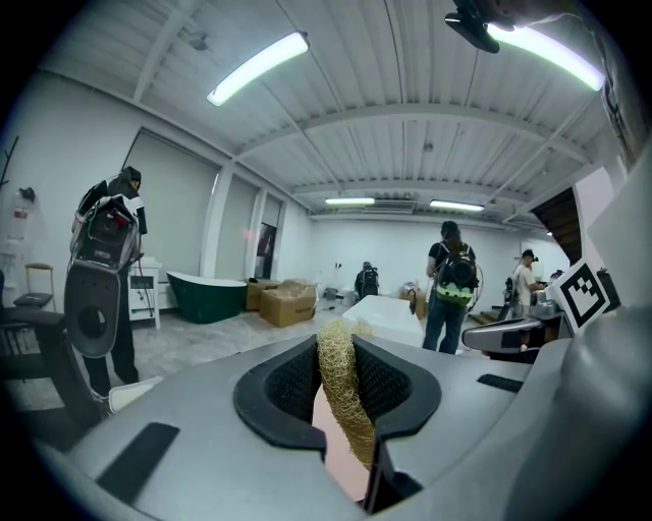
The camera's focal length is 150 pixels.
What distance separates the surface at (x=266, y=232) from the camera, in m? 3.70m
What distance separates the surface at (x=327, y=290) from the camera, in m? 4.55m
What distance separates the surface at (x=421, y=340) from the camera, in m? 1.12m
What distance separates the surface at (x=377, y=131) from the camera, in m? 1.74m
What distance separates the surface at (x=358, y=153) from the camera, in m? 2.25m
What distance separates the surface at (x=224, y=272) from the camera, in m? 2.64m
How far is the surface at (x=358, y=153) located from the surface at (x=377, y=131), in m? 0.55m
